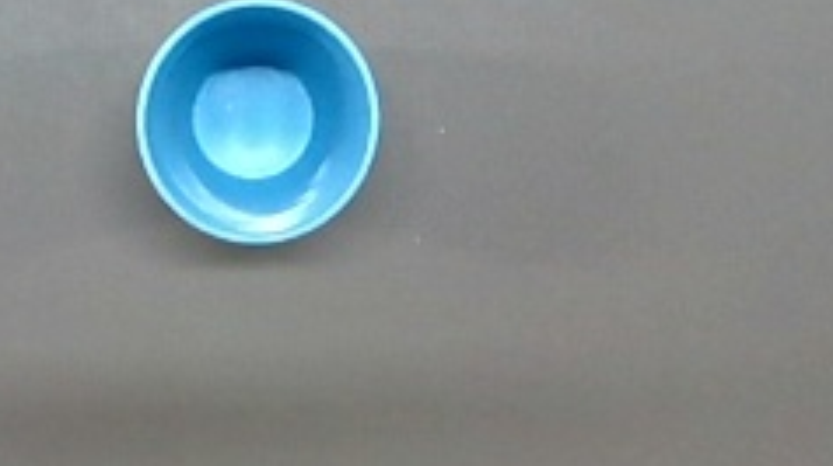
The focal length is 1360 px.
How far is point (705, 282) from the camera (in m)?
0.555
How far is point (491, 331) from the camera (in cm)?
55.6
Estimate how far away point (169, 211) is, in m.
0.541
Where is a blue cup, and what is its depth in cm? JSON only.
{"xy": [260, 106], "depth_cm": 53.1}
